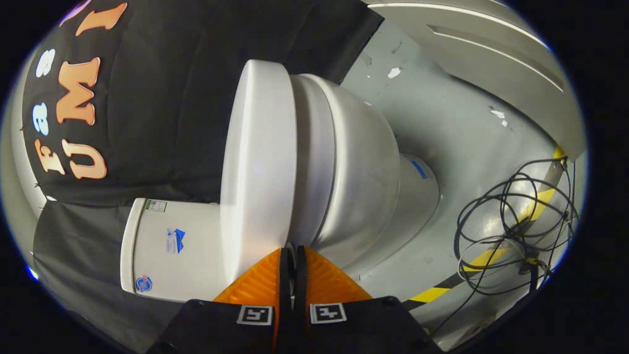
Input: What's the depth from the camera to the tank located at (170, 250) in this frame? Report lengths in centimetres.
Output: 38.7
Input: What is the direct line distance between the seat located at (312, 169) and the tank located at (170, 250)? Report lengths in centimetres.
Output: 49.8
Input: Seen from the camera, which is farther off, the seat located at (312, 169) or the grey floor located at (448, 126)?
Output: grey floor
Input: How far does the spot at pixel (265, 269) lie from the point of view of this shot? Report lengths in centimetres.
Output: 11.5
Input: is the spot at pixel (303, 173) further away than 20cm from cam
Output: no
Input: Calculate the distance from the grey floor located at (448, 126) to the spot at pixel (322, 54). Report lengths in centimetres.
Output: 81.7
